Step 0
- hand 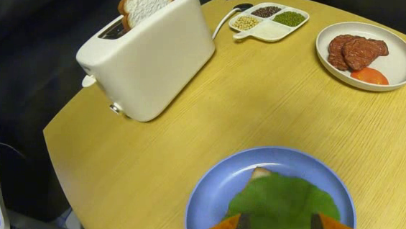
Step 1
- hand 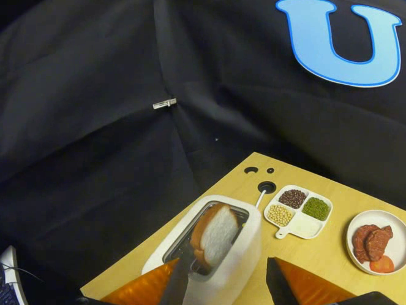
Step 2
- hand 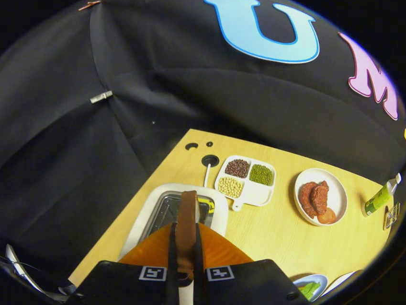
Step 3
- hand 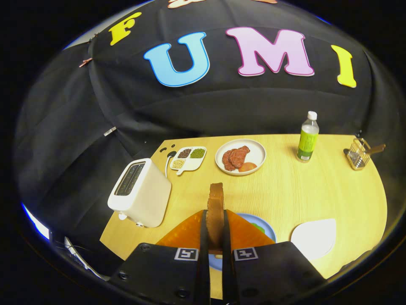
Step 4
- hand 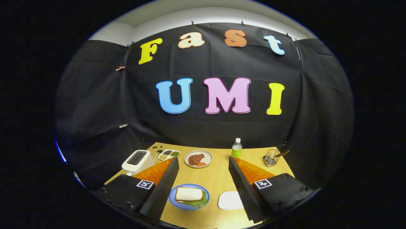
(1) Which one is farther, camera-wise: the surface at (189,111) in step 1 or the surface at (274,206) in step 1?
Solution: The surface at (189,111) in step 1 is deeper.
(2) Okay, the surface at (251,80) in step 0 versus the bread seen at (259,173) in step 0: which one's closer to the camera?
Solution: Pretty sure it's the bread seen at (259,173) in step 0.
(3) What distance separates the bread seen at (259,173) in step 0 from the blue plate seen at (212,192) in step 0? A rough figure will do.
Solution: Looks like 0.07 meters.
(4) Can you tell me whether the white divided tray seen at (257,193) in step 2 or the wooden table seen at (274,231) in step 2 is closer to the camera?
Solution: Looks like the wooden table.
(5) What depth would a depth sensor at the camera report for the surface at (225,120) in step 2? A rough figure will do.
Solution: I'd say 0.58 meters.
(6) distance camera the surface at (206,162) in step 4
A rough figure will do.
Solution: Roughly 0.65 meters from the viewpoint.
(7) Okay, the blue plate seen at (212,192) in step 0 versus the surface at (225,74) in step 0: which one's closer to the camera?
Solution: Closer: the blue plate seen at (212,192) in step 0
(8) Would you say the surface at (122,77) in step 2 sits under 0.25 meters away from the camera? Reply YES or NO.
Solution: NO
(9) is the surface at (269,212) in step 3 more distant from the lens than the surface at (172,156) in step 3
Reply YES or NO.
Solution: NO
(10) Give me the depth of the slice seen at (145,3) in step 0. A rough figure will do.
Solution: It's roughly 0.35 meters from the lens.
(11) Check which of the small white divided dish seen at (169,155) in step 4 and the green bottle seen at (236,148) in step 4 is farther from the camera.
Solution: That would be the small white divided dish.
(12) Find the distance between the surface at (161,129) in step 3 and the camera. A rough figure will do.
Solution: Somewhere near 0.87 meters.
